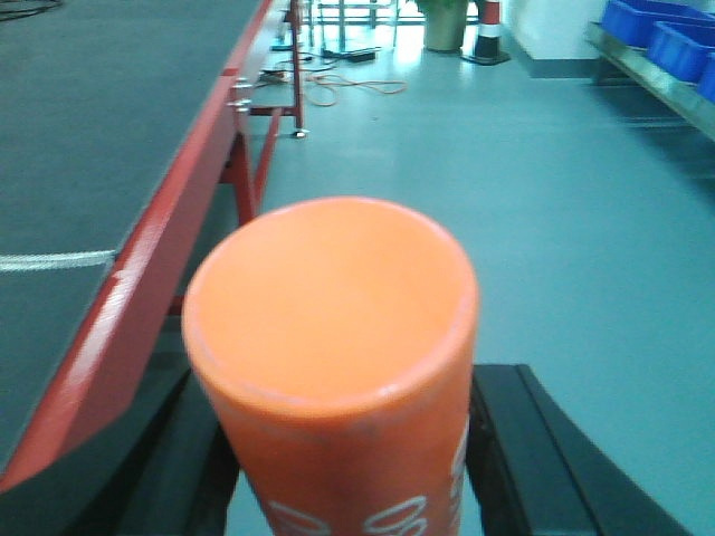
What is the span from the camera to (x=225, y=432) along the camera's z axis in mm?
93

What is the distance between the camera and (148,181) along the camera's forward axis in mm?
765

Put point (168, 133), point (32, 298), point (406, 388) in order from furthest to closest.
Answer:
point (168, 133) → point (32, 298) → point (406, 388)

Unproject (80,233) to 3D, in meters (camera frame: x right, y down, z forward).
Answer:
(-0.311, -0.012, 0.661)

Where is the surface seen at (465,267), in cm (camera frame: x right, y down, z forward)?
(1.9, 0.4, 8.7)

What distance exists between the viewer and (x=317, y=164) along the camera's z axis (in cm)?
299.3

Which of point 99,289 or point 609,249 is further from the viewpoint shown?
point 609,249

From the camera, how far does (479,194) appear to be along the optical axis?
268.6cm

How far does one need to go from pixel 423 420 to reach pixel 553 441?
0.024 meters

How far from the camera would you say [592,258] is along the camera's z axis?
7.268ft

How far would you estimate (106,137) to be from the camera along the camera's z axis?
0.863m

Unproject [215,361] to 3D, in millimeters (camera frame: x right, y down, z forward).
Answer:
(-18, 17, 79)

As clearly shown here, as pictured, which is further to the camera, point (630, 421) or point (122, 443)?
point (630, 421)

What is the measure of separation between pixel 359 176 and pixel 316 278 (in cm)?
280.9

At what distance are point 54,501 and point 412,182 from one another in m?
2.790

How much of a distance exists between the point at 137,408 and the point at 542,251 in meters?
2.326

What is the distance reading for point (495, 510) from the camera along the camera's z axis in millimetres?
86

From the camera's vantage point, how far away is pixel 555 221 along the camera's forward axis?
2.462 m

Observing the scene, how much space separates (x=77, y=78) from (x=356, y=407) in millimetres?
1051

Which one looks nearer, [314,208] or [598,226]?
[314,208]

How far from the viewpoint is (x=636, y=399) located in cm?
165.1

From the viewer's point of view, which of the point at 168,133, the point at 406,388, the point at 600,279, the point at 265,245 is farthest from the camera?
the point at 600,279
